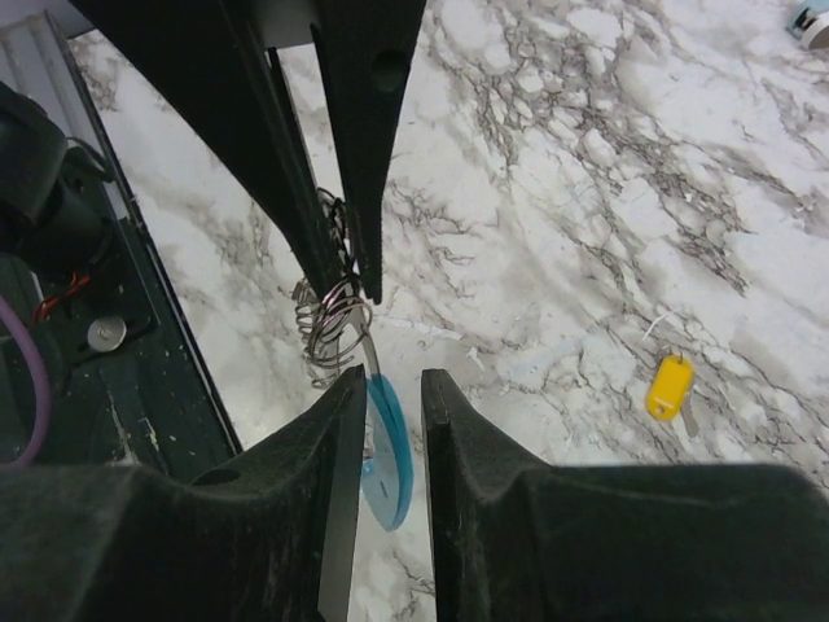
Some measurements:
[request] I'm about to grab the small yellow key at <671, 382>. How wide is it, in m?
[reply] Around 0.022 metres.
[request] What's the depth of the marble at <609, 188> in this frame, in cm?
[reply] Around 41.9 centimetres.
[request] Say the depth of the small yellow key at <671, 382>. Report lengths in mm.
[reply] Around 354 millimetres.
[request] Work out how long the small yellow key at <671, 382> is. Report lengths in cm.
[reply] Around 4.7 centimetres.
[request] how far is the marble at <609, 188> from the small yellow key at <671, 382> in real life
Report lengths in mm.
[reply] Around 166 millimetres.
